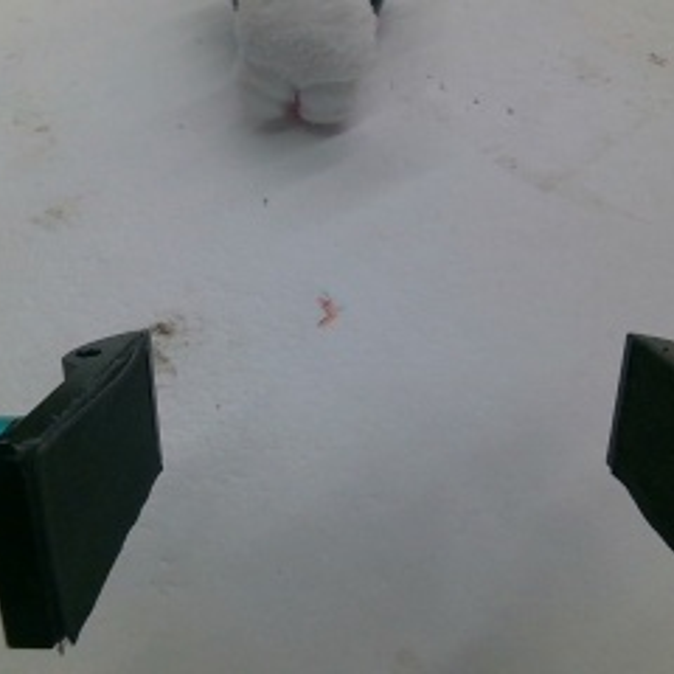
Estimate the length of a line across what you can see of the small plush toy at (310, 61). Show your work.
Real span ≈ 4.4 cm
Endpoints: (240, 61), (369, 61)
Span in the image = 369 - 240 = 129 px
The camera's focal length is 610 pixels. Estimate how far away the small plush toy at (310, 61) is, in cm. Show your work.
Depth = focal length · real span / span in the image = 610 · 4.4 / 129 = 20.8 cm
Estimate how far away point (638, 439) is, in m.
0.096
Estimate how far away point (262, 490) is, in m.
0.152
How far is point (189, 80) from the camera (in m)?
0.262
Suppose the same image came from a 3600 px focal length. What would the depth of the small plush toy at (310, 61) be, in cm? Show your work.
Depth = focal length · real span / span in the image = 3600 · 4.4 / 129 = 122.8 cm
